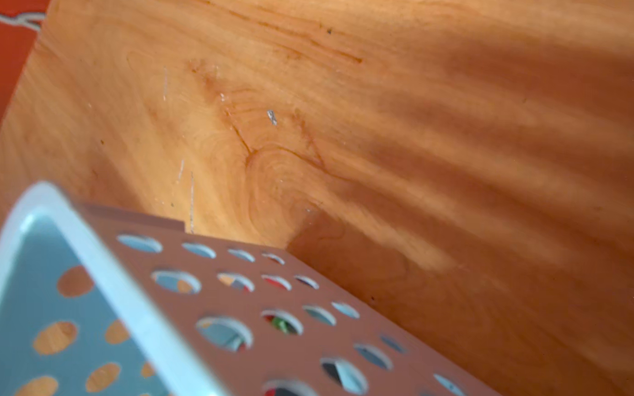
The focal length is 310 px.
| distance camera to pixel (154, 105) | 21.3 cm |
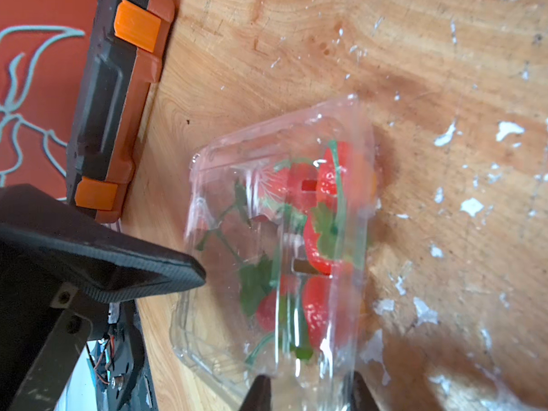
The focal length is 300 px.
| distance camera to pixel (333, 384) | 10.2 cm |
